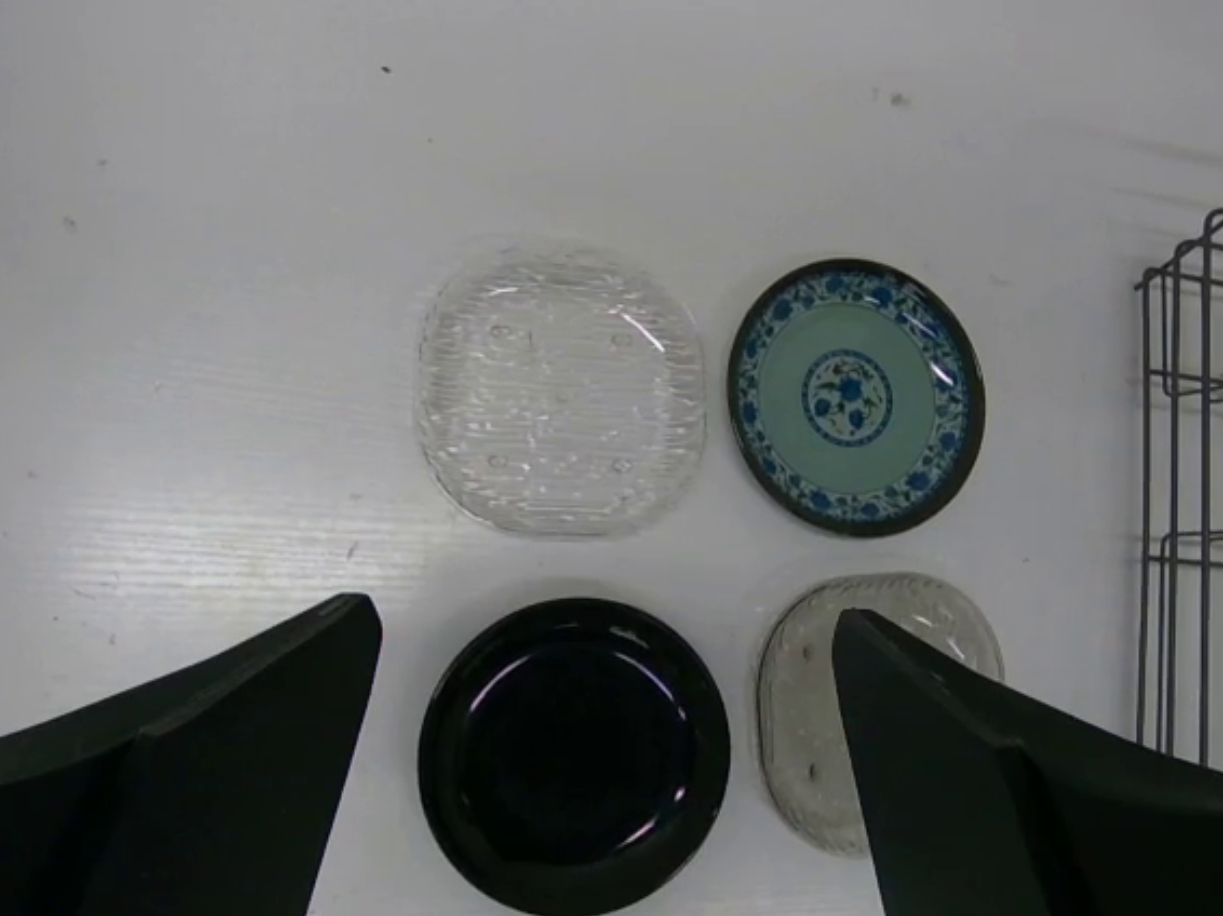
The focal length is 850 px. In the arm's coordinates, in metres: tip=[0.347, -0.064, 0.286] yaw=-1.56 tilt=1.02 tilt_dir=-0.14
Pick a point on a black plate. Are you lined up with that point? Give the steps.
Black plate: at (575, 742)
Going straight down, the gripper lands at: (489, 621)
Gap right in the picture ≈ 0.044 m
Gap up in the picture ≈ -0.057 m
Picture right, in the arm's axes = (cos(yaw), sin(yaw)) = (cos(-1.56), sin(-1.56)) = (0.011, -1.000)
Picture up, in the arm's axes = (-sin(yaw), cos(yaw)) = (1.000, 0.011)
Move = gap right × picture right + gap up × picture up = 0.044 × (0.011, -1.000) + (-0.057) × (1.000, 0.011) = (-0.057, -0.045) m
Goal = tip + move = (0.347, -0.064) + (-0.057, -0.045) = (0.290, -0.109) m
Length of the move = √((-0.057)² + (-0.045)²) = 0.073 m
Lined up (within 0.02 m)? 0.073 ≥ 0.02, so no
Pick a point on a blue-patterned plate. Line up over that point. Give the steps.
Blue-patterned plate: at (854, 376)
Going straight down, the gripper lands at: (489, 621)
Gap right in the picture ≈ 0.193 m
Gap up in the picture ≈ 0.135 m
Picture right, in the arm's axes = (cos(yaw), sin(yaw)) = (cos(-1.56), sin(-1.56)) = (0.011, -1.000)
Picture up, in the arm's axes = (-sin(yaw), cos(yaw)) = (1.000, 0.011)
Move = gap right × picture right + gap up × picture up = 0.193 × (0.011, -1.000) + 0.135 × (1.000, 0.011) = (0.137, -0.192) m
Goal = tip + move = (0.347, -0.064) + (0.137, -0.192) = (0.484, -0.256) m
Length of the move = √(0.137² + (-0.192)²) = 0.236 m
Lined up to begin with (within 0.02 m)? 0.236 ≥ 0.02, so no
